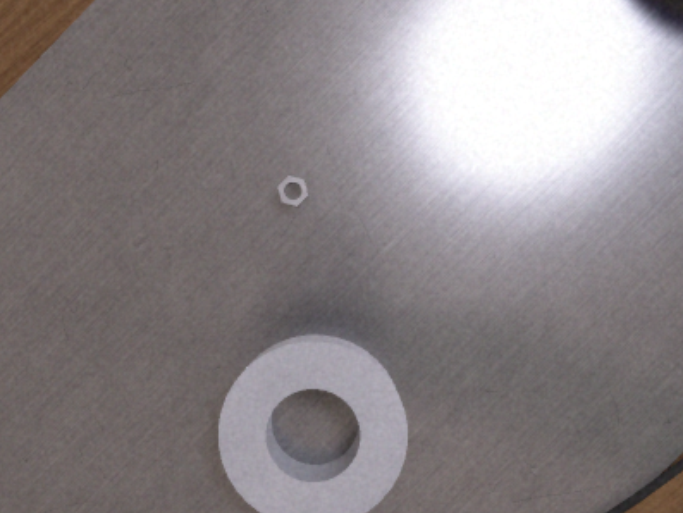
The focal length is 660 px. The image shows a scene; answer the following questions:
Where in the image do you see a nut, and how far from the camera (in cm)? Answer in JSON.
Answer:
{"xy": [293, 181], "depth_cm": 23.5}

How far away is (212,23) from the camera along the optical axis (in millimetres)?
240

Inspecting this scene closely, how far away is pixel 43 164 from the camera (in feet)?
0.788

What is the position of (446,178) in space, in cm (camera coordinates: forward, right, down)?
(24.0, 3.8, -2.8)

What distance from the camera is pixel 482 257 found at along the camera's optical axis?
24.0 centimetres

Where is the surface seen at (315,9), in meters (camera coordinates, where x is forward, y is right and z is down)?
(0.240, -0.009, -0.087)

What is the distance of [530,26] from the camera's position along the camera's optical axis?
0.240 metres

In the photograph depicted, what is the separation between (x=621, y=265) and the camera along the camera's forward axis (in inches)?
9.46

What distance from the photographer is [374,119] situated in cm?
24.0

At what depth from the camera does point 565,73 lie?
9.46 inches

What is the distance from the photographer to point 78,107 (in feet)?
0.788
